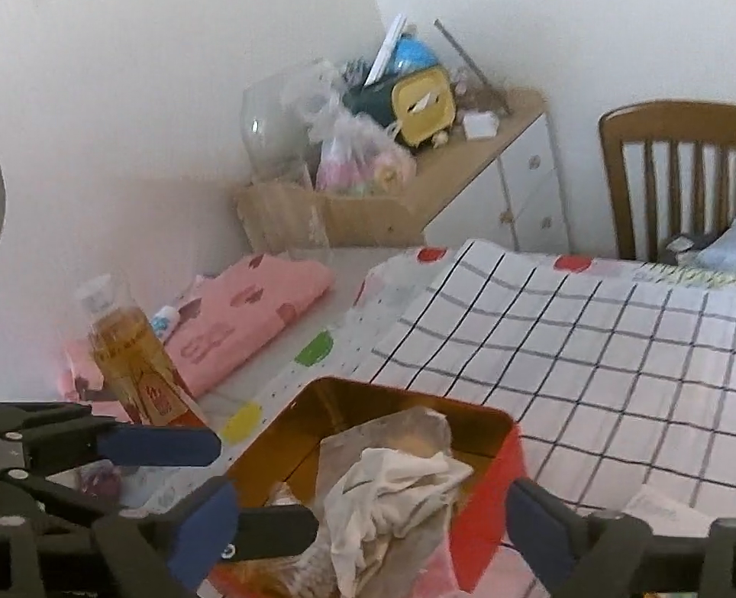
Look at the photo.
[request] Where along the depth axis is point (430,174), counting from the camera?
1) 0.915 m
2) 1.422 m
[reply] 1
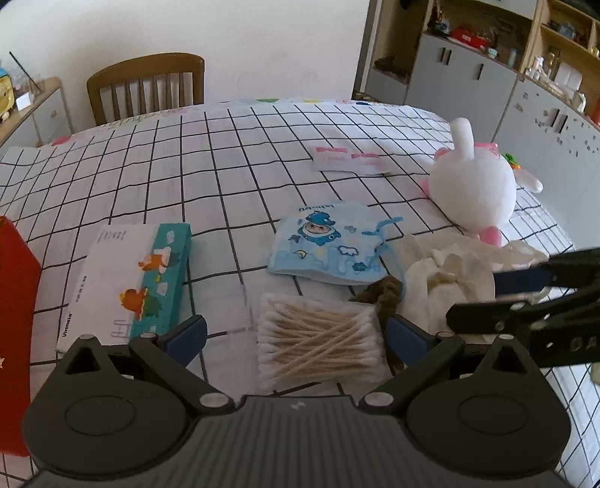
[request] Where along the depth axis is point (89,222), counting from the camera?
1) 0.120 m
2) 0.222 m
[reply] 2
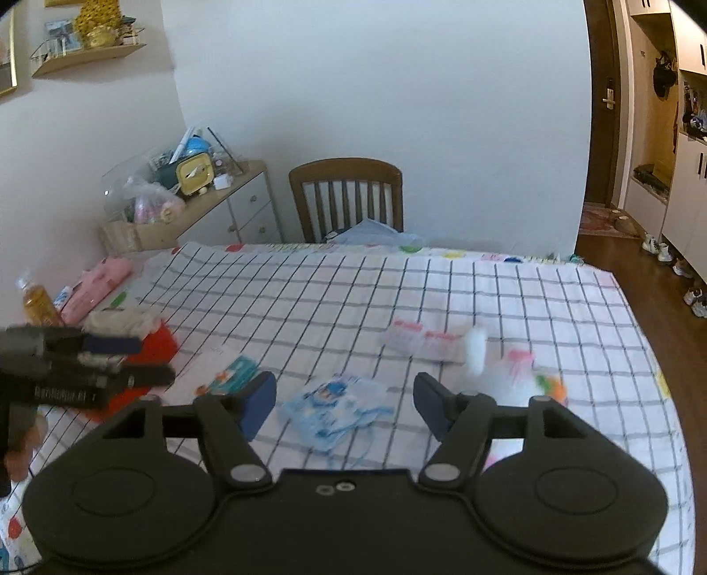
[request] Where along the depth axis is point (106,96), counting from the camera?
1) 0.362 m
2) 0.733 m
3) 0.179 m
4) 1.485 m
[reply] 2
